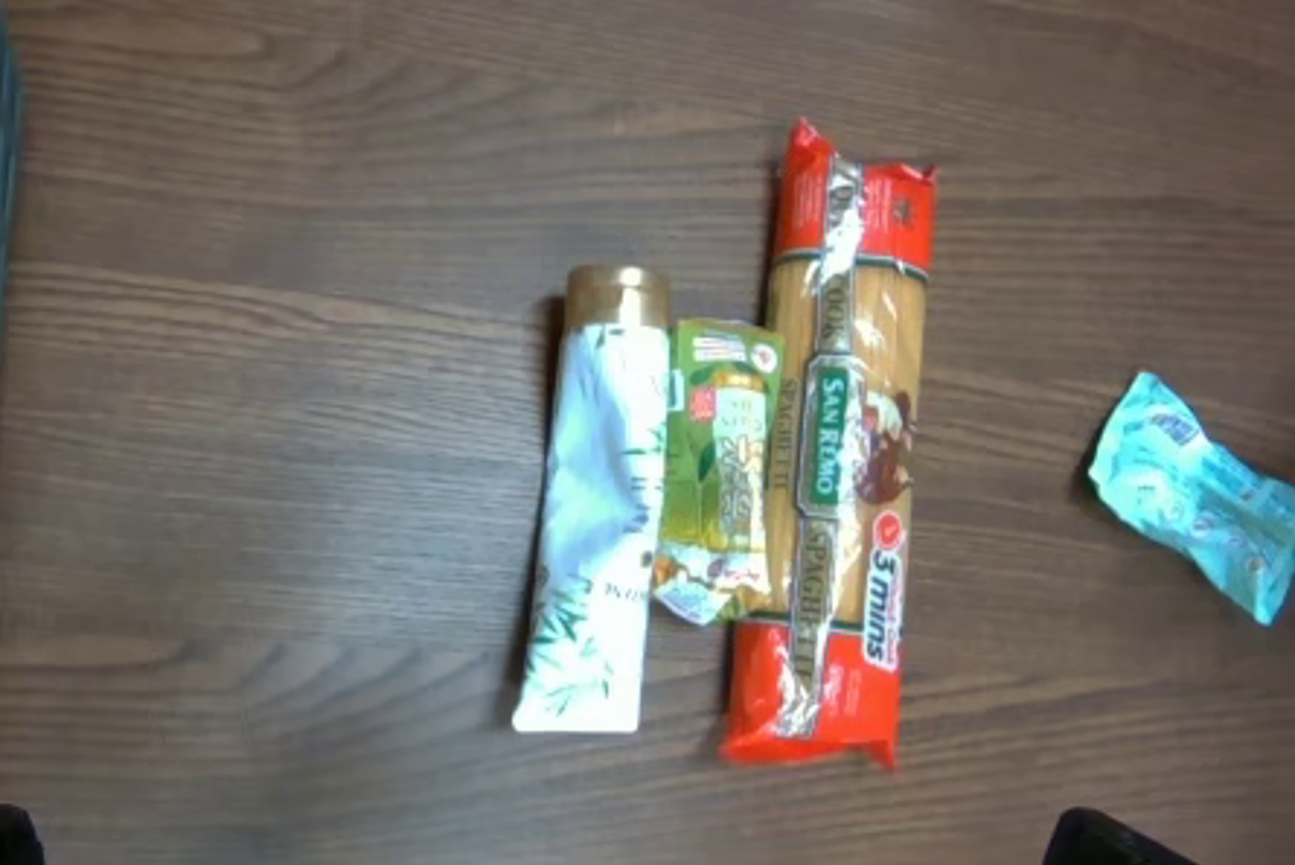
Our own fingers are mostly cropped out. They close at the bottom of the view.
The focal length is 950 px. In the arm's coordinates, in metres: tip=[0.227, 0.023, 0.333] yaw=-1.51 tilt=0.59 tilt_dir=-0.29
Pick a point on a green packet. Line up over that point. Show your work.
Green packet: at (711, 583)
Going straight down, the gripper lands at: (349, 669)
Error right in the picture ≈ 0.158 m
Error up in the picture ≈ 0.039 m
Picture right, in the arm's axes = (cos(yaw), sin(yaw)) = (cos(-1.51), sin(-1.51)) = (0.061, -0.998)
Picture up, in the arm's axes = (-sin(yaw), cos(yaw)) = (0.998, 0.061)
Move = error right × picture right + error up × picture up = 0.158 × (0.061, -0.998) + 0.039 × (0.998, 0.061) = (0.049, -0.155) m
New position = tip + move = (0.227, 0.023) + (0.049, -0.155) = (0.276, -0.132) m
Distance to move = √(0.049² + (-0.155)²) = 0.163 m
Lined up to begin with (within 0.02 m)? 0.163 ≥ 0.02, so no
